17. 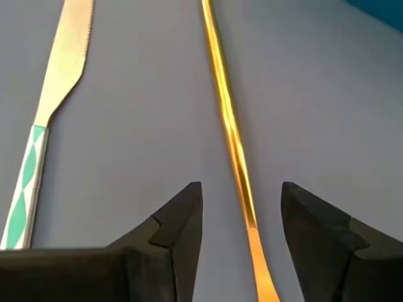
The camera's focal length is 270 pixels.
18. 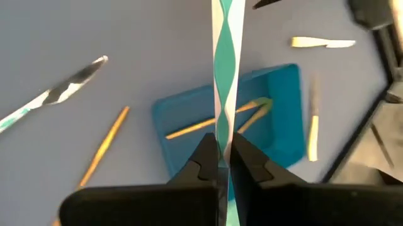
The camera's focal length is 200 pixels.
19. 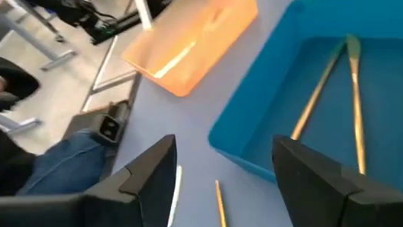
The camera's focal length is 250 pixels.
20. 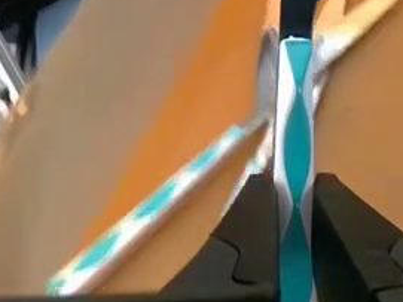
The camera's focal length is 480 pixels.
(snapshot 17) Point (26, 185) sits 16.1 cm from the camera.
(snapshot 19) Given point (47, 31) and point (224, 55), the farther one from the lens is point (47, 31).
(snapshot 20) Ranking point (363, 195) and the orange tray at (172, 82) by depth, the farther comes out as the orange tray at (172, 82).
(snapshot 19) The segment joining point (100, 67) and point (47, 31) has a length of 211.7 cm.
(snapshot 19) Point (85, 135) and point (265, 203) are 38.2 cm apart.
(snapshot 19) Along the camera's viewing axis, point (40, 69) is 380.3 cm out.
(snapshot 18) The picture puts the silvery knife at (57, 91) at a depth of 26.1 cm.
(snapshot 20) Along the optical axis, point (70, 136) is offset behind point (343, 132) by 3.9 cm.
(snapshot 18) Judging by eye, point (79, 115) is 27.7 cm from the camera.
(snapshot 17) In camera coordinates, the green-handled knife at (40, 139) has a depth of 16.1 cm.
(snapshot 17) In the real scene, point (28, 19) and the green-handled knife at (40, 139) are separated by 7.3 cm, point to point.
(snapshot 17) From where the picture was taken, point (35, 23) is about 16.6 cm away.
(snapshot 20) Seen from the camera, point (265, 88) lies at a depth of 23.9 cm.
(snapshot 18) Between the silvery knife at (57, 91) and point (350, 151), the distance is 72.2 cm.
